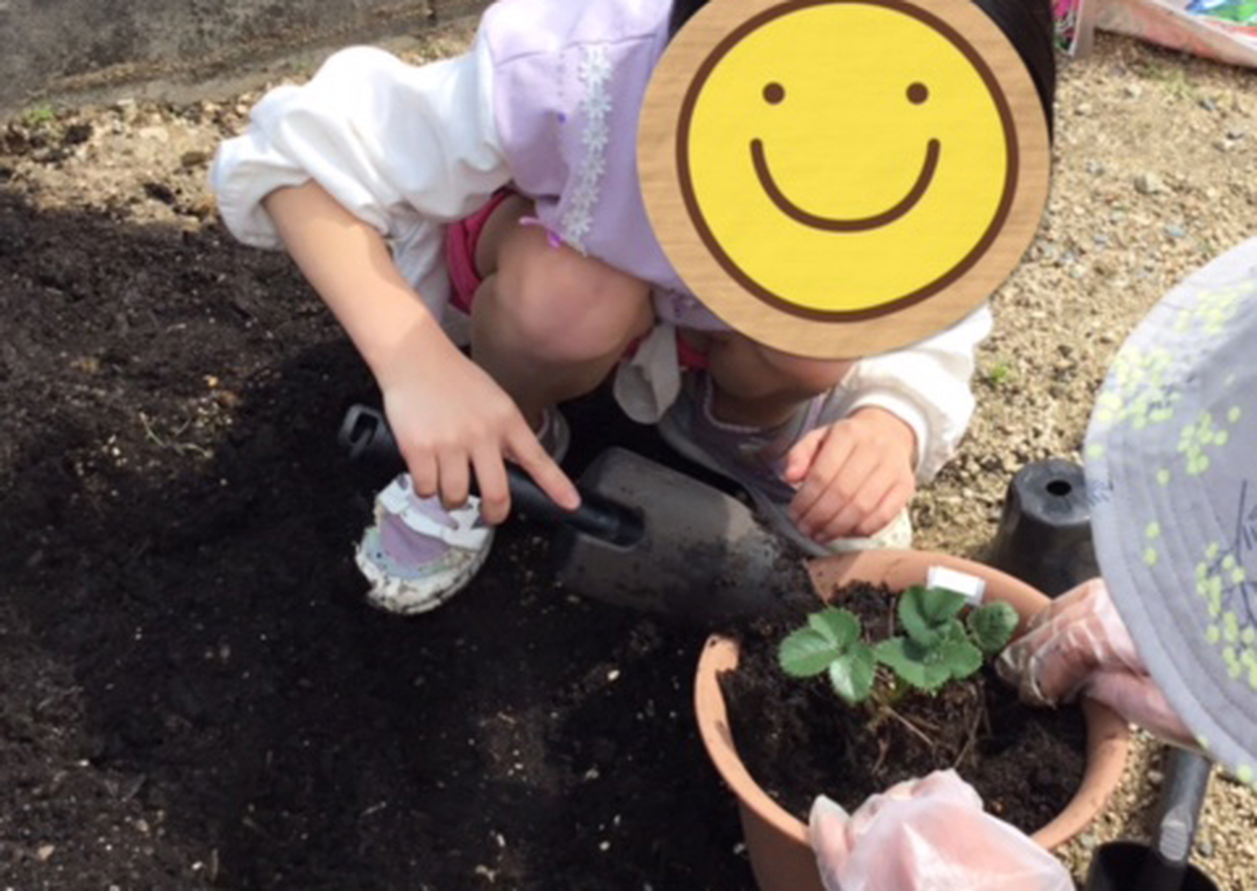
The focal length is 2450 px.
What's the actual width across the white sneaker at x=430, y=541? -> 0.07 meters.
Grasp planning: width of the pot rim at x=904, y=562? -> 0.22 meters.
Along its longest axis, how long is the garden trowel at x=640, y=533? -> 0.28 meters.
